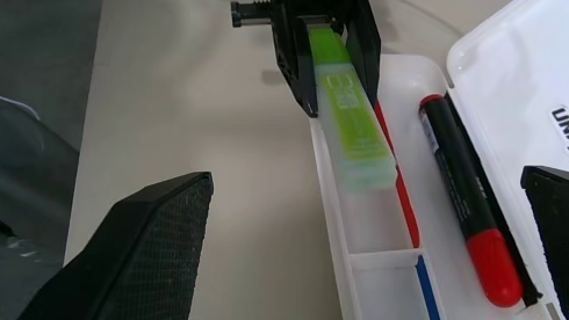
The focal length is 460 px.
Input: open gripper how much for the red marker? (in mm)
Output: about 18 millimeters
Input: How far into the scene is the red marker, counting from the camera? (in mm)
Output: about 238 millimeters
